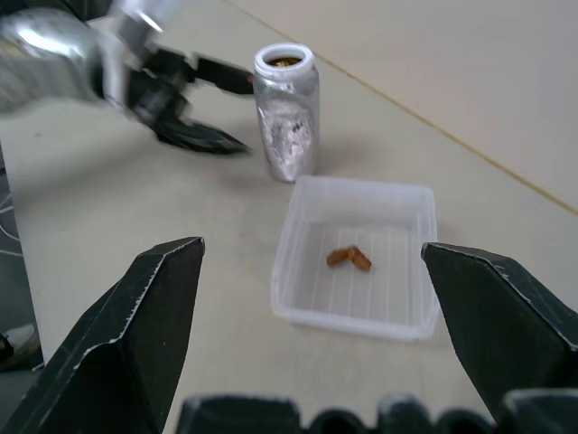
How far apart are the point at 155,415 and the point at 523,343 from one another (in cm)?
7.0

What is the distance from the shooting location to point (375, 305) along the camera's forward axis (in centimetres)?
25.4

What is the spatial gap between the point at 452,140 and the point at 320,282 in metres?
0.21

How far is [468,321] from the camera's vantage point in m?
0.08

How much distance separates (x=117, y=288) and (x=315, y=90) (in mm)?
258

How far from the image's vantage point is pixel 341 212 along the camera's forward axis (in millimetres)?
304

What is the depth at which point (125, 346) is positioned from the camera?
0.192ft

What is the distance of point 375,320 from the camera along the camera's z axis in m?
0.25

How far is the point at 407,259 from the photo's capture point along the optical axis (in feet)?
0.90

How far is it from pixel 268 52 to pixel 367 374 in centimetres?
24.5

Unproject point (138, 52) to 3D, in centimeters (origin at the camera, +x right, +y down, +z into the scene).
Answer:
(-11.5, -13.1, 28.0)

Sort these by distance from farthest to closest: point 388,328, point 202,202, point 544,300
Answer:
point 202,202, point 388,328, point 544,300

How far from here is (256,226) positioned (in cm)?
30.7

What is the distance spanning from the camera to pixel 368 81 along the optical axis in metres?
0.43

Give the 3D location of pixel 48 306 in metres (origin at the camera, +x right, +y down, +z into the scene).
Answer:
(-0.183, 0.069, 0.273)

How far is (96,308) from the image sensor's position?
0.06 metres

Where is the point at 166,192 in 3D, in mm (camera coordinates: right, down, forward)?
(-111, -24, 337)

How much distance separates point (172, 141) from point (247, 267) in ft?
0.41

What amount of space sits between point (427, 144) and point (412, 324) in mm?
195

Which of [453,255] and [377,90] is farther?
[377,90]

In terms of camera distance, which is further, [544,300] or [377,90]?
[377,90]

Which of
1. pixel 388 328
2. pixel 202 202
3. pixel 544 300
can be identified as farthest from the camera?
pixel 202 202
